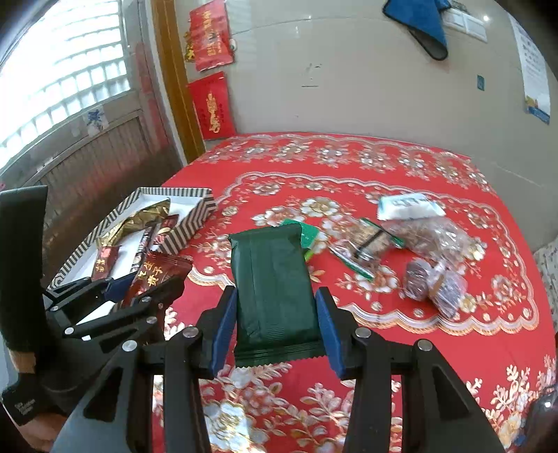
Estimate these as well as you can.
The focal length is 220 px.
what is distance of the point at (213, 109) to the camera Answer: 67.2 centimeters
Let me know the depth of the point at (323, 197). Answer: 34.5 centimeters
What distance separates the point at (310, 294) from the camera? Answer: 11.7 centimeters
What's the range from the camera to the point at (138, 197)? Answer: 41.0 centimeters
